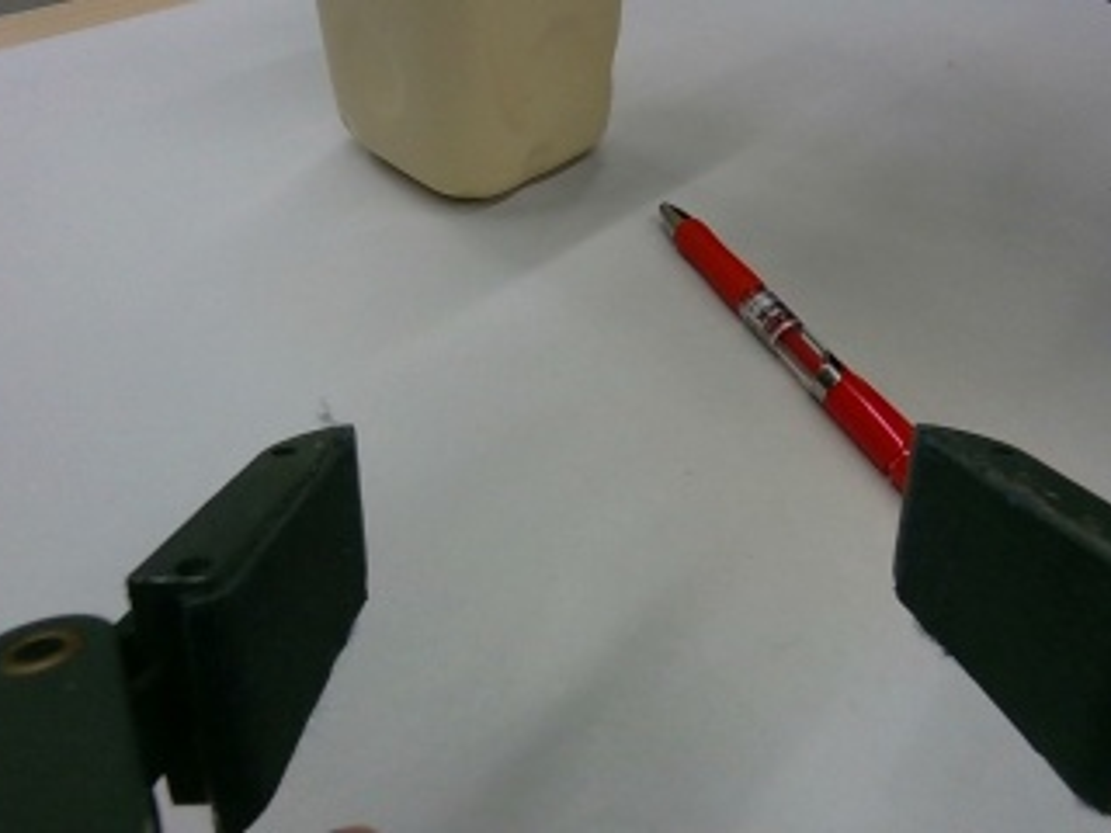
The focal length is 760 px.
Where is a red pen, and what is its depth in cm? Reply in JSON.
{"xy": [876, 425], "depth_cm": 19.7}
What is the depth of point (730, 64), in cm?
36.5
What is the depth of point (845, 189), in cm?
29.4
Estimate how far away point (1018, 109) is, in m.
0.348
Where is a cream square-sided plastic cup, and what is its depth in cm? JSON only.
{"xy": [473, 78], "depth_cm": 22.7}
